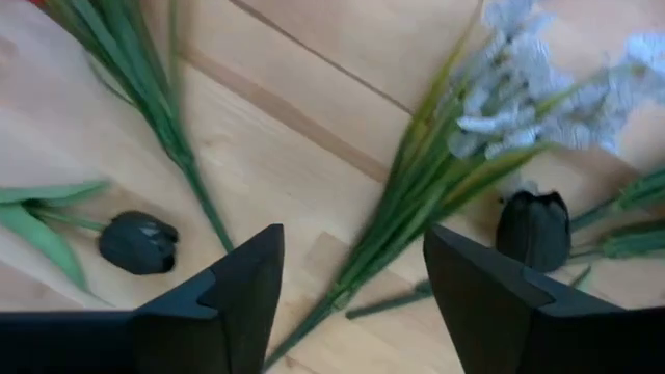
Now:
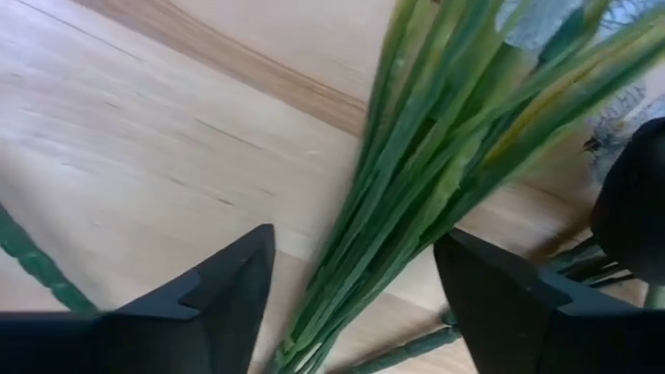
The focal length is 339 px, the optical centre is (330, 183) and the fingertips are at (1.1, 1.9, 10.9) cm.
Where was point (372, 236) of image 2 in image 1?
[384, 232]
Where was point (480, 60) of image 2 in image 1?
[439, 159]
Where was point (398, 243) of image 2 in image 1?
[398, 236]
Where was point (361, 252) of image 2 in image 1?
[377, 240]
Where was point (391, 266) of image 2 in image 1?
[390, 250]
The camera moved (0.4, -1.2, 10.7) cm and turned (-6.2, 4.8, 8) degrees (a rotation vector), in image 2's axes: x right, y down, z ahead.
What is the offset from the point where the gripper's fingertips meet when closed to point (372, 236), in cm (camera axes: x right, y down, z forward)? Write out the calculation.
Same point in image 1: (384, 232)
Lens distortion: small
Corrected for the turn = (384, 232) rotated by (6.2, -4.8, -8) degrees = (359, 189)
Shift in y = 189 - 236 = -47 px
Pixels from centre = 189 - 183 = 6 px
Depth = (focal length * move down - pixels from centre * move ahead) / shift = (339 * (-1.2) - 6 * 10.7) / (-47) = (-406.8 - 64.2) / (-47) = -471 / (-47) = 10.0 cm
Right of the camera = (x - centre x) * depth / focal length = (372 - 330) * 10.0 / 339 = 1.2 cm
Down from the camera = (y - centre y) * depth / focal length = (236 - 183) * 10.0 / 339 = 1.6 cm
Offset = (right, down, depth) - fingertips = (1.2, 1.6, 10.0) - (1.1, 1.9, 10.9) = (0.1, -0.3, -0.9) cm
If I closed now, would that point be between the fingertips? yes
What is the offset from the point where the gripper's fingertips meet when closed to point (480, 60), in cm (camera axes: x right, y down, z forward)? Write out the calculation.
Same point in image 1: (439, 159)
Lens distortion: small
Corrected for the turn = (439, 159) rotated by (6.2, -4.8, -8) degrees = (403, 110)
Shift in x = 403 - 480 = -77 px
Pixels from centre = 403 - 330 = 73 px
Depth = (focal length * move right - pixels from centre * move ahead) / shift = (339 * 0.4 - 73 * 10.7) / (-77) = (135.6 - 781.1) / (-77) = -645.5 / (-77) = 8.4 cm
Right of the camera = (x - centre x) * depth / focal length = (480 - 330) * 8.4 / 339 = 3.7 cm
Down from the camera = (y - centre y) * depth / focal length = (60 - 183) * 8.4 / 339 = -3.0 cm
Offset = (right, down, depth) - fingertips = (3.7, -3.0, 8.4) - (1.1, 1.9, 10.9) = (2.6, -4.9, -2.5) cm
If I closed now, would that point be between the fingertips? no
